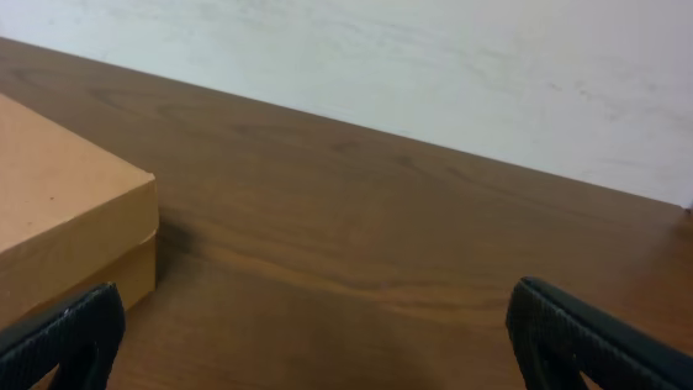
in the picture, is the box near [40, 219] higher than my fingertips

yes

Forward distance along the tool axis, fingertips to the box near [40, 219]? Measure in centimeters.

8.8cm

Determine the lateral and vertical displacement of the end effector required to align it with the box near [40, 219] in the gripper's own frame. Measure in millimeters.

130mm left; 30mm down

